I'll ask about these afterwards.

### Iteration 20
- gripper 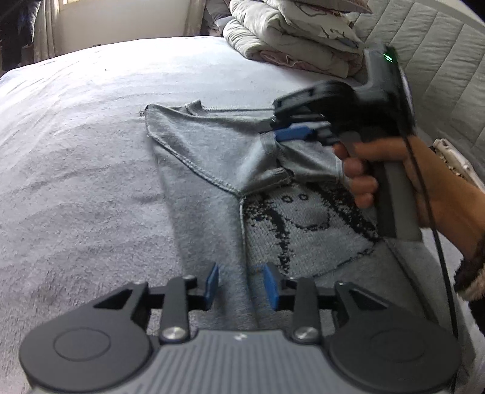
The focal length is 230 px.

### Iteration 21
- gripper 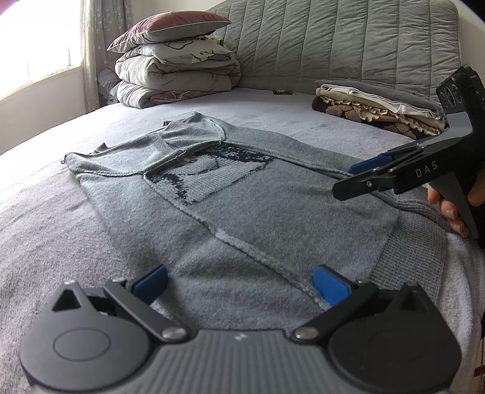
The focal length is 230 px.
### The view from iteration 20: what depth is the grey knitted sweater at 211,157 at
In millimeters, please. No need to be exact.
265 mm.

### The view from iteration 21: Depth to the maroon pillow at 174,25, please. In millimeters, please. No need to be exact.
632 mm.

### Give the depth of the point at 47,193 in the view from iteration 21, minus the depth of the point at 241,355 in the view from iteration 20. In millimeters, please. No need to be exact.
201 mm.

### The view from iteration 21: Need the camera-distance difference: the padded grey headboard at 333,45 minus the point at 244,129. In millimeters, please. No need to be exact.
301 mm.

